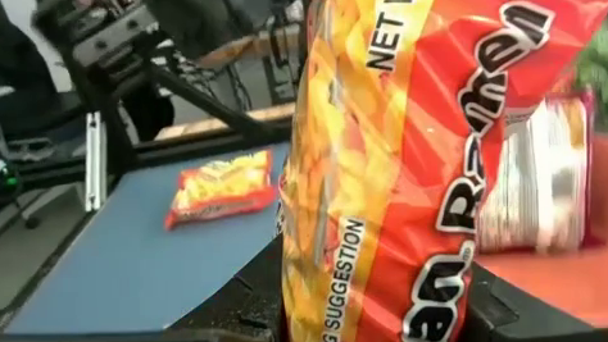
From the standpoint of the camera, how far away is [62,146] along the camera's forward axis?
223.6 centimetres

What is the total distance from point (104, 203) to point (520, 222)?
1.758ft

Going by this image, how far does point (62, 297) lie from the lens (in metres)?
0.43

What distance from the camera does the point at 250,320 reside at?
2.43 inches

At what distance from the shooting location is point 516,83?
59 millimetres

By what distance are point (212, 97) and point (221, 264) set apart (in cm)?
30.7

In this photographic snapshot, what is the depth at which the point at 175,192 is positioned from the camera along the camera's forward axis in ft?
1.93

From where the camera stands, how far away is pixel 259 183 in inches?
19.47

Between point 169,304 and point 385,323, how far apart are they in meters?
0.36

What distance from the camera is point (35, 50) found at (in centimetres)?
239.0

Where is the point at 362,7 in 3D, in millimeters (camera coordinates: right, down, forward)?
(9, -24, 62)

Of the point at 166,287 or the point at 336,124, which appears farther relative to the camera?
the point at 166,287

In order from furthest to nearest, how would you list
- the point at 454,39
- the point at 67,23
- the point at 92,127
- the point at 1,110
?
the point at 1,110 → the point at 92,127 → the point at 67,23 → the point at 454,39

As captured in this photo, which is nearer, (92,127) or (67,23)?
(67,23)

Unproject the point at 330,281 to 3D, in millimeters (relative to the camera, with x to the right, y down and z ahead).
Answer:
(4, 16, 60)

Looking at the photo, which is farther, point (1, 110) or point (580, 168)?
point (1, 110)

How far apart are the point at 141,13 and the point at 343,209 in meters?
0.21

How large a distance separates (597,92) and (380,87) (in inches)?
16.37

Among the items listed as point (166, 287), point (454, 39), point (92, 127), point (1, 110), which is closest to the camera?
point (454, 39)

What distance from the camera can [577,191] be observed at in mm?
305

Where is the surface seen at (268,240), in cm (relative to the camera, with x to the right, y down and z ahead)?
(-3.7, 7.3, 44.2)

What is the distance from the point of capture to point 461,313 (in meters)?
0.06

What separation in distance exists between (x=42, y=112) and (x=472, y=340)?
2.66 metres
